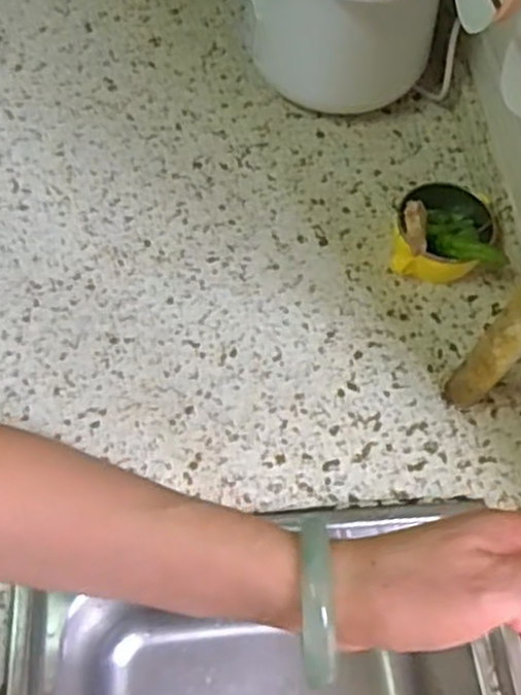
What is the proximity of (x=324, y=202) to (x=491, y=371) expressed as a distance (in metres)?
0.282

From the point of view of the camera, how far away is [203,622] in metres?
0.779

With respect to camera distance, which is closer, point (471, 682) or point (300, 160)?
point (471, 682)

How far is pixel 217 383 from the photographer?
2.298ft

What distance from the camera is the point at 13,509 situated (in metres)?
0.316

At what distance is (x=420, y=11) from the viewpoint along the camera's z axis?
741mm

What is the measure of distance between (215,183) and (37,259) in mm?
206

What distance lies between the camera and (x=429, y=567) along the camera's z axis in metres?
0.294

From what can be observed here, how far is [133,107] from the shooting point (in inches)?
33.34

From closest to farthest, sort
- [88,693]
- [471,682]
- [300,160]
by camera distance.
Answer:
[471,682] < [88,693] < [300,160]

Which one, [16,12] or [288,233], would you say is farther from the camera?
[16,12]

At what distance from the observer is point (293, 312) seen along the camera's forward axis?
740mm

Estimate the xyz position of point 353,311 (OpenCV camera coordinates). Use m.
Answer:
(0.092, -0.037, 0.744)

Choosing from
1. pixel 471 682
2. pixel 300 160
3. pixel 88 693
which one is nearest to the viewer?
pixel 471 682

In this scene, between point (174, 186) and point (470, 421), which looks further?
point (174, 186)

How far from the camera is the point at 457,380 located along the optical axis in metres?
0.662

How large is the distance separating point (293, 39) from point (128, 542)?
0.612 meters

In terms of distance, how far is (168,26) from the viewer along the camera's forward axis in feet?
2.985

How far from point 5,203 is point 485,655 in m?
0.620

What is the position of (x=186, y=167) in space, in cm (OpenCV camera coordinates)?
(-8.1, -19.9, 81.2)

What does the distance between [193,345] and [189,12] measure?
46.8 cm

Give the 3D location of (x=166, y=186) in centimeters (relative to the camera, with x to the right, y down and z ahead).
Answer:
(-10.2, -17.4, 79.7)

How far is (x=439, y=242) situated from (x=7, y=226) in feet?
1.436
